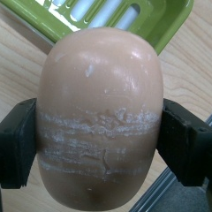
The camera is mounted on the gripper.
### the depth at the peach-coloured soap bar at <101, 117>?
Along the camera's viewing axis, the peach-coloured soap bar at <101, 117> is 6.8 cm out.

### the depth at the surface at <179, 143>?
Along the camera's viewing axis, the surface at <179, 143> is 7.9 cm out.

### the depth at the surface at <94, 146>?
Along the camera's viewing axis, the surface at <94, 146> is 7.1 cm out.

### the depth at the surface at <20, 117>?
Along the camera's viewing axis, the surface at <20, 117> is 7.2 cm out.

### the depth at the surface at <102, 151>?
Along the camera's viewing axis, the surface at <102, 151> is 7.2 cm out.

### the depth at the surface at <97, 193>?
Along the camera's viewing axis, the surface at <97, 193> is 7.9 cm out.

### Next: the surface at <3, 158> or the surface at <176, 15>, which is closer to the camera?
Comparing how far the surface at <3, 158> and the surface at <176, 15> are from the camera, the nearer is the surface at <3, 158>.

